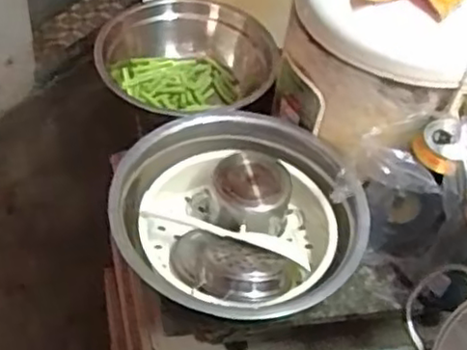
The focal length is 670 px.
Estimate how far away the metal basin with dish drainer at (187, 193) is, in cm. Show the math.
Edges: (107, 215), (369, 215)
Actual size: about 28.0 cm
Size in the image = 369 - 107 = 262 px
Depth = focal length * actual size / size in the image = 670 * 28.0 / 262 = 71.6 cm
